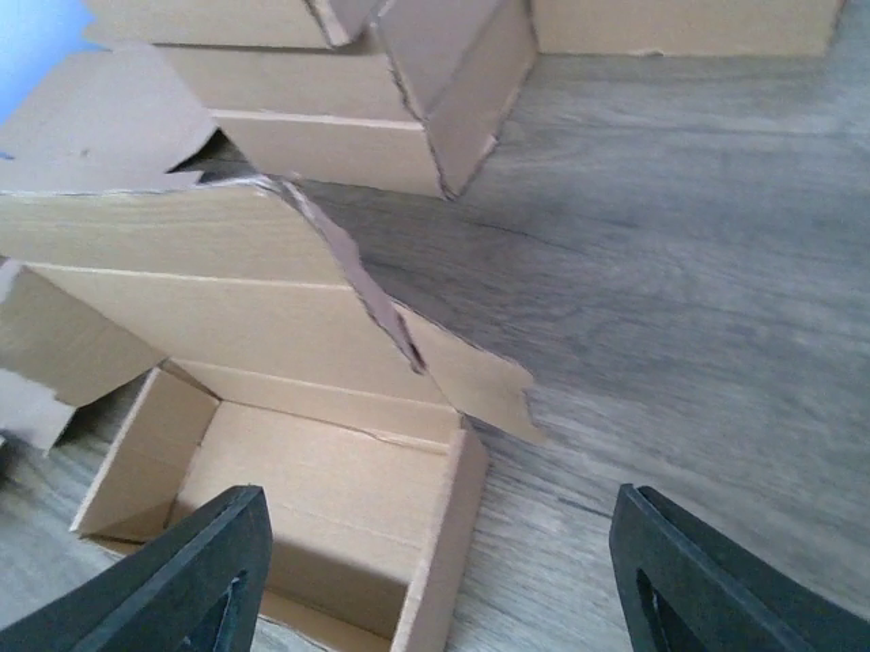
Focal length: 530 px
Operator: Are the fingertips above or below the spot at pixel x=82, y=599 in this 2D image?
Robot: above
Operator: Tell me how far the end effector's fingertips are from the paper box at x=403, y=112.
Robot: around 252mm
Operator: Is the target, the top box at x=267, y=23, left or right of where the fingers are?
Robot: left
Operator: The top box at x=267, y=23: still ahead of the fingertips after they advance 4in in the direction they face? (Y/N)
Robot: Y
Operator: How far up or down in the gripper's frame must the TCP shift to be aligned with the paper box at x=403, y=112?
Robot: 55mm up
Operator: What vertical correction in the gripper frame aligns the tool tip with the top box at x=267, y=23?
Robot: 96mm up
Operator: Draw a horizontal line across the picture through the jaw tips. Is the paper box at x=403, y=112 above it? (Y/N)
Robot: Y
